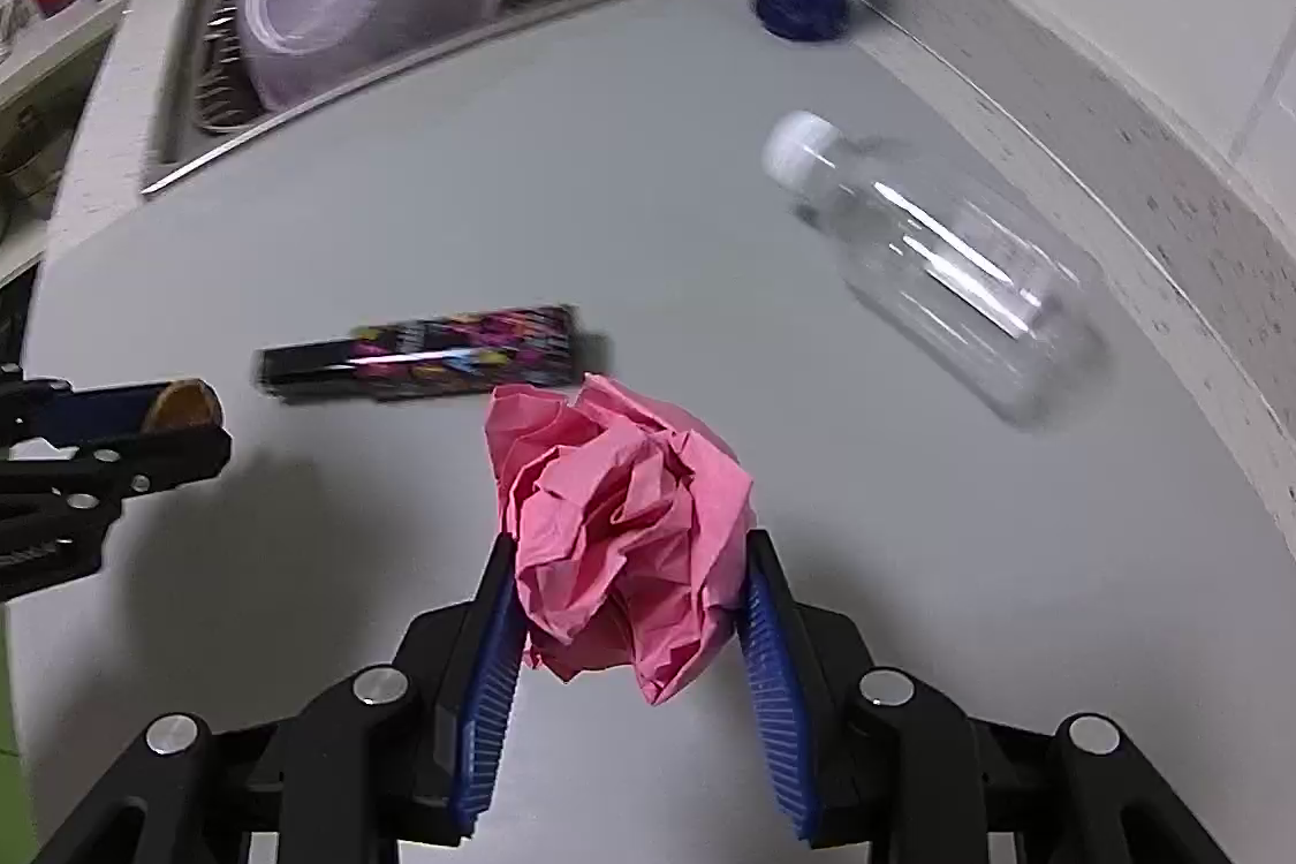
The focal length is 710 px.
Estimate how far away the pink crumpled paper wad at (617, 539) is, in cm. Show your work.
True span ≈ 3.9 cm
Opposite edges: (515, 552), (753, 524)
Span in the image = √((753 - 515)² + (552 - 524)²) = 240 px
Distance from the camera = focal length × true span / span in the image = 710 × 3.9 / 240 = 11.5 cm
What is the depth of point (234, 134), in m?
0.359
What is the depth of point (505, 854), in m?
0.169
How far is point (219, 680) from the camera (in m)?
0.201
